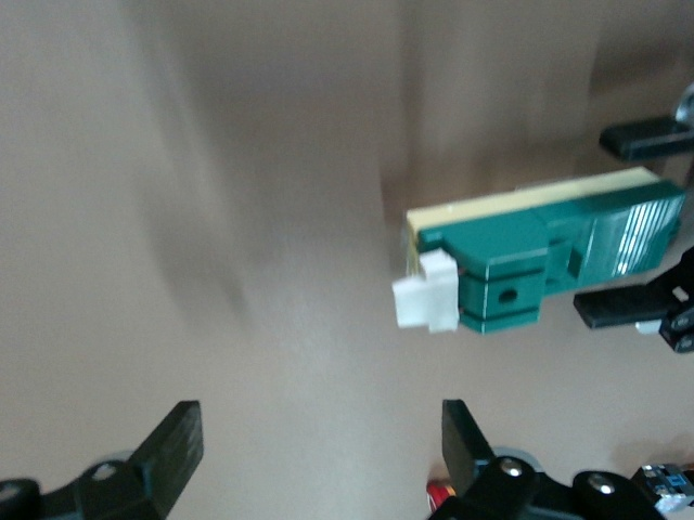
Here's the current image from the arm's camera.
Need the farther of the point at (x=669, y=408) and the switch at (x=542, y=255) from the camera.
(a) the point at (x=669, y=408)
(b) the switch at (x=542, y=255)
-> a
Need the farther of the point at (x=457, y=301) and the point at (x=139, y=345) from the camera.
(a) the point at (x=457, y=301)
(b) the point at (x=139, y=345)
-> b
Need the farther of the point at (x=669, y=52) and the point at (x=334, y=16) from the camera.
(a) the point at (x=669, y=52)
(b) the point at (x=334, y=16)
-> a
